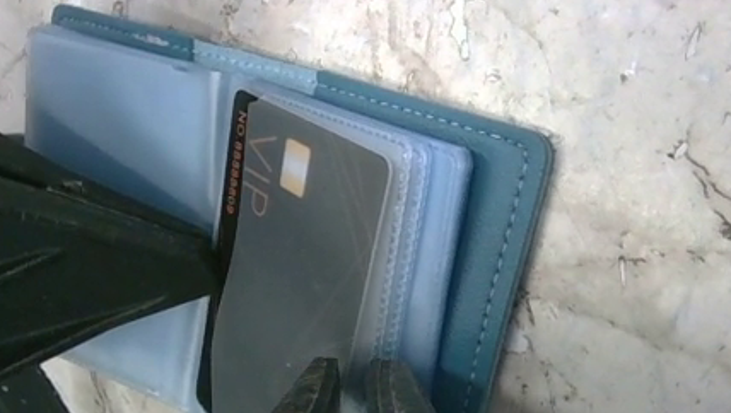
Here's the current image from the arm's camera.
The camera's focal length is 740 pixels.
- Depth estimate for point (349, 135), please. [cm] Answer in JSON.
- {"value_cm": 14.9}
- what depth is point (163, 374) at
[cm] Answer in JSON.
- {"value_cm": 20.1}
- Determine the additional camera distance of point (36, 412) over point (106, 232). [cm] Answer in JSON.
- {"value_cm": 12.7}
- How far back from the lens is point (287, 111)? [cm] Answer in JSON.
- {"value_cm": 16.1}
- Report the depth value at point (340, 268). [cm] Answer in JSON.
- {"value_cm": 15.2}
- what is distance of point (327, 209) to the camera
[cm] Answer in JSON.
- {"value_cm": 15.4}
